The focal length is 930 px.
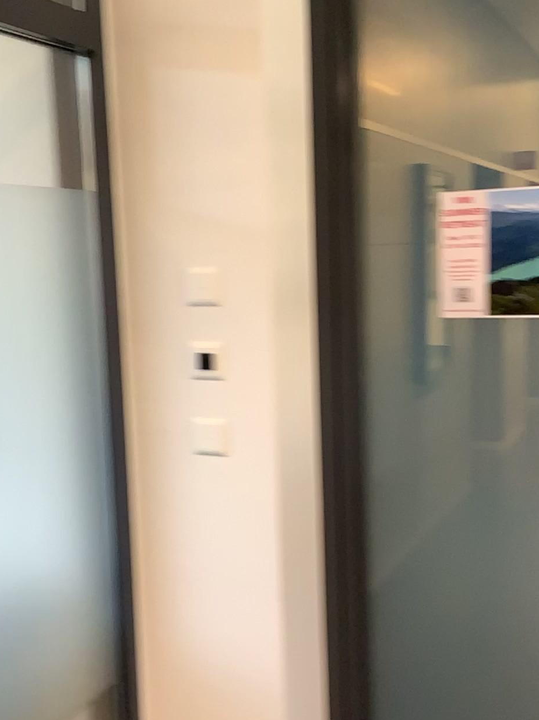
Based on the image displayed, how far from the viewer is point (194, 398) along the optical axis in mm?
2206

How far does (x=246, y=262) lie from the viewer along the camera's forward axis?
212 centimetres

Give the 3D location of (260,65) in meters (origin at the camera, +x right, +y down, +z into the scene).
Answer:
(-0.02, -0.66, 2.11)

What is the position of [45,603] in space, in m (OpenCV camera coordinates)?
(-0.54, 0.59, 2.24)

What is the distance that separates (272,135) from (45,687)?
1.44 m

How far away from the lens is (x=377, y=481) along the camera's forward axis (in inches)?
179

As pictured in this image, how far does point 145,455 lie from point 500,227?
39.4 inches

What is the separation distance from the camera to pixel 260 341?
7.04 feet

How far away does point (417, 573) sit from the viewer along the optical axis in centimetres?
444

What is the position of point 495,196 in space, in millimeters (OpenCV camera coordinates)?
(522, -376, 2165)

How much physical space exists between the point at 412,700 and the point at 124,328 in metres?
1.80

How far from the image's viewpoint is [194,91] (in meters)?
2.11

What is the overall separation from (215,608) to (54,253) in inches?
37.0

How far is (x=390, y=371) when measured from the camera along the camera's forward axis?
185 inches

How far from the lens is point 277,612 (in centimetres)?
228

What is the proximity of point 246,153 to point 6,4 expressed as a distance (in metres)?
0.59

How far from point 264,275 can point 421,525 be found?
10.3 ft

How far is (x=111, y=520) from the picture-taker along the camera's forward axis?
2.35 meters
